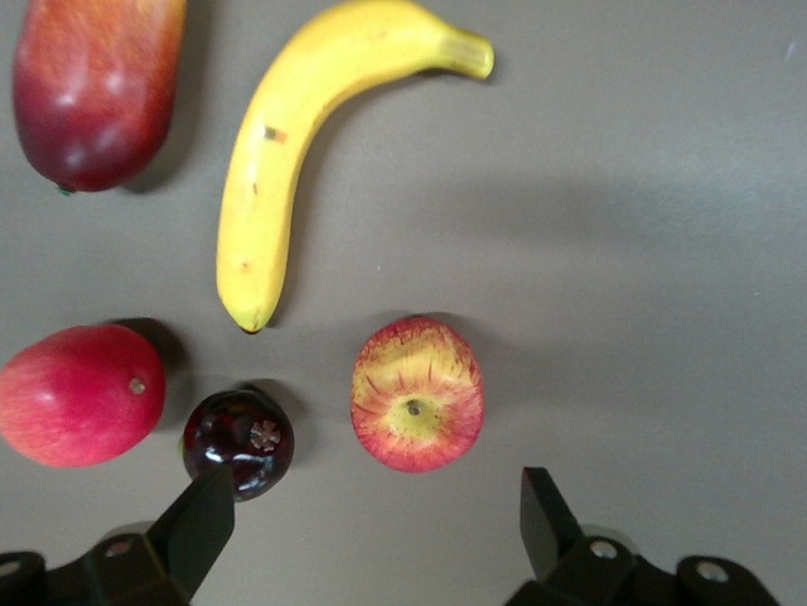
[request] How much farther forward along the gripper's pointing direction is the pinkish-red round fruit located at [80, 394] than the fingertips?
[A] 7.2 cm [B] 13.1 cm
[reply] [A]
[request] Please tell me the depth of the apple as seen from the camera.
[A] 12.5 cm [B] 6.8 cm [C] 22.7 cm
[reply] [C]
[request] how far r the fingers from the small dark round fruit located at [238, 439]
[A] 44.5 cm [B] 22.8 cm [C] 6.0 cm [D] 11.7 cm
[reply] [D]
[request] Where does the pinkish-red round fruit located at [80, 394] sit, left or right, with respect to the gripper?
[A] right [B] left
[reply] [B]
